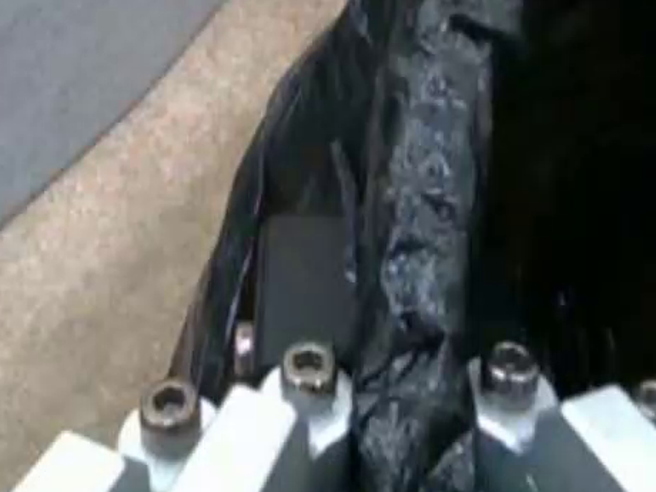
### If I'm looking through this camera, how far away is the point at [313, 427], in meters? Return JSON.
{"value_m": 0.096}

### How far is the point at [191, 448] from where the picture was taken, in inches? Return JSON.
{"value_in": 3.6}

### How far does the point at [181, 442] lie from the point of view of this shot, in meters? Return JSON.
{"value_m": 0.091}

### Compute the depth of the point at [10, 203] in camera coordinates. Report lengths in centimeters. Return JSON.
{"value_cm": 48.4}

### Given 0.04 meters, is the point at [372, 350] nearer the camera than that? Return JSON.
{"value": false}

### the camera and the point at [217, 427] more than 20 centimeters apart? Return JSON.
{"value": false}

